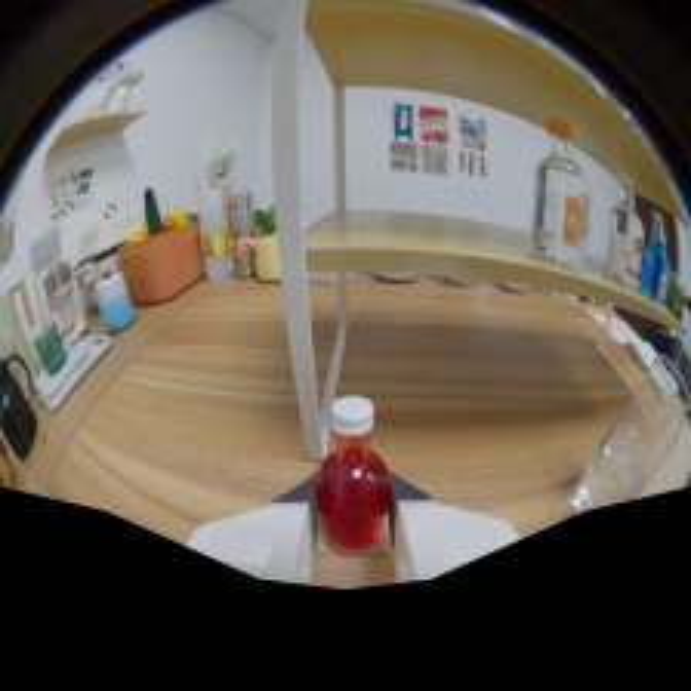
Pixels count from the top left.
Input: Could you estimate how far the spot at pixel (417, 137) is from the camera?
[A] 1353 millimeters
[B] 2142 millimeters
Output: A
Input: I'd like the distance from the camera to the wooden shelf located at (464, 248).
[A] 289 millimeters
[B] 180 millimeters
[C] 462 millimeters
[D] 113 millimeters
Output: D
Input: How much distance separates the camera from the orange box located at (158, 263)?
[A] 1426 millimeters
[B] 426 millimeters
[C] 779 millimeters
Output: B
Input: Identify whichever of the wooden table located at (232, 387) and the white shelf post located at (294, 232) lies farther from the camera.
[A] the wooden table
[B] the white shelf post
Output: A
